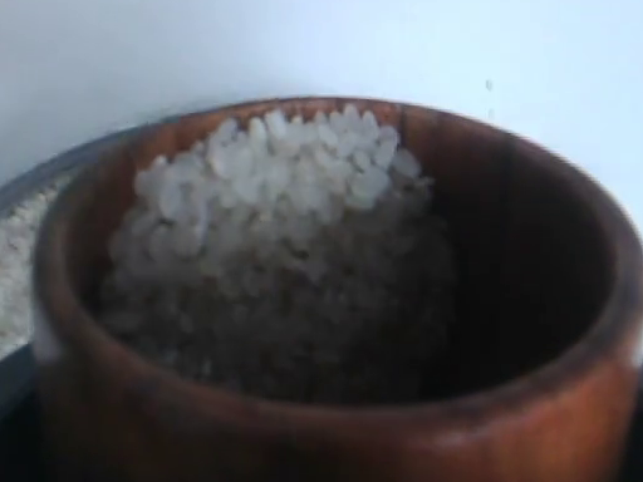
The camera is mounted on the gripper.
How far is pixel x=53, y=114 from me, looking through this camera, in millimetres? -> 238 mm
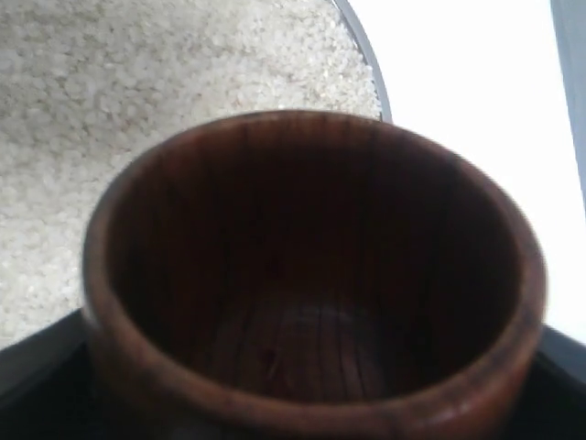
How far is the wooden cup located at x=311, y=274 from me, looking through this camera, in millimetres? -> 124 mm
